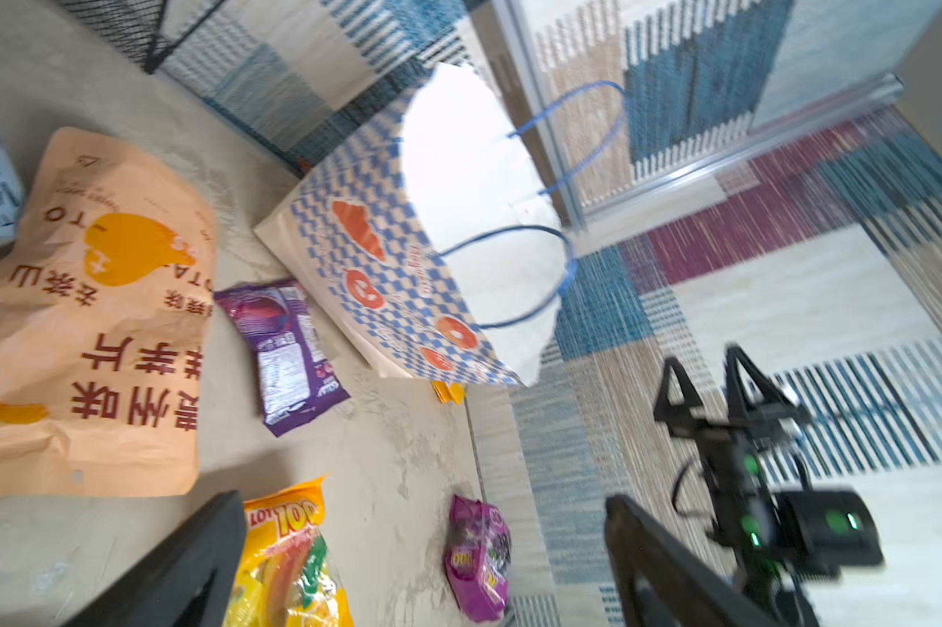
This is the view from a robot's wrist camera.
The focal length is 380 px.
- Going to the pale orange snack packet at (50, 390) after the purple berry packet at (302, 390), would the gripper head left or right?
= left
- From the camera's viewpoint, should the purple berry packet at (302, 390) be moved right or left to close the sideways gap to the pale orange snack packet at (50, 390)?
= left
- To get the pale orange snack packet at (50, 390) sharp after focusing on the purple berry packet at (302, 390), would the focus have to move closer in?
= yes
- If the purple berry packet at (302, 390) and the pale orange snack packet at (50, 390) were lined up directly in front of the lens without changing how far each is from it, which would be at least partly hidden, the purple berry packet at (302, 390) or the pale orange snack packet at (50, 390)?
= the purple berry packet
